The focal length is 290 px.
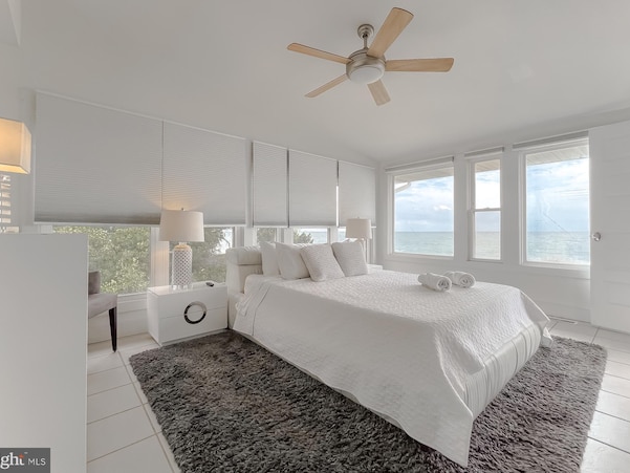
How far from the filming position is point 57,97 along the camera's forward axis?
2.48 m

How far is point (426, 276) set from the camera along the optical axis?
7.89 ft

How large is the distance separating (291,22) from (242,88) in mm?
1057

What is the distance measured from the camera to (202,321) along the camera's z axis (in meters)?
2.90

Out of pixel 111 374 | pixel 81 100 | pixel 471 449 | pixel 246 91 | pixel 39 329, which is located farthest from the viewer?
pixel 246 91

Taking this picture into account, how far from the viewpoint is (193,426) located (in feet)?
5.14

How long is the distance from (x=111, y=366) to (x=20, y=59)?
2627mm

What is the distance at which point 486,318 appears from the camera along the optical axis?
190 centimetres

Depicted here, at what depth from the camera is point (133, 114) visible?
2.88 meters

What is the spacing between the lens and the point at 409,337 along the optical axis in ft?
5.12

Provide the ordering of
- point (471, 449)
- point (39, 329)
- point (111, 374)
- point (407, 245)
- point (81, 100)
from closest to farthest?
point (39, 329)
point (471, 449)
point (111, 374)
point (81, 100)
point (407, 245)

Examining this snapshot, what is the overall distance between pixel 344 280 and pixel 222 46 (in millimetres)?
2444

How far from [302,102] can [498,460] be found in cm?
364

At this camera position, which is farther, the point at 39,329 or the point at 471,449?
the point at 471,449

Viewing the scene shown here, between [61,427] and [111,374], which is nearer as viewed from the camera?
[61,427]

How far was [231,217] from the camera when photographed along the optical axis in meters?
3.57

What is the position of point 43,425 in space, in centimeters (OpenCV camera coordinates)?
(-97, 68, 102)

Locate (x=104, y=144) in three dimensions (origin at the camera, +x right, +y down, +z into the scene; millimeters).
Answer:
(-2009, -878, 2729)

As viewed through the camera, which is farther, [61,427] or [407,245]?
[407,245]

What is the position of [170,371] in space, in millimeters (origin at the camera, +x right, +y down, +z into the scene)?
(-1081, 1010, 2148)

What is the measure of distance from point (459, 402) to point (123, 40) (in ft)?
11.9

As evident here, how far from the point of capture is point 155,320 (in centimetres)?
269

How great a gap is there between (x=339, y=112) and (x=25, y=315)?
370cm
